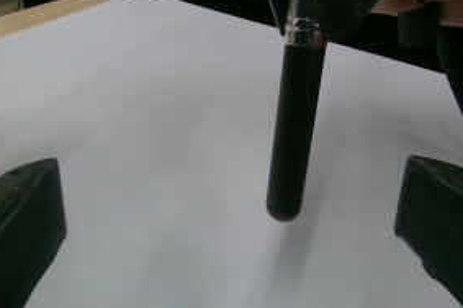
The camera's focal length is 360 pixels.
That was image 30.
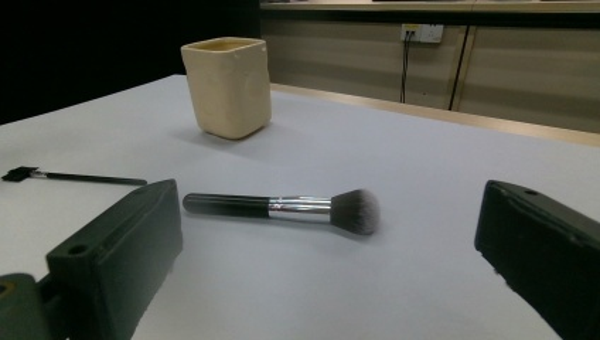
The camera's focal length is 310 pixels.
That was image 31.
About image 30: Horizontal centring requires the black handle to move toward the left.
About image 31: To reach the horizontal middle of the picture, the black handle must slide right.
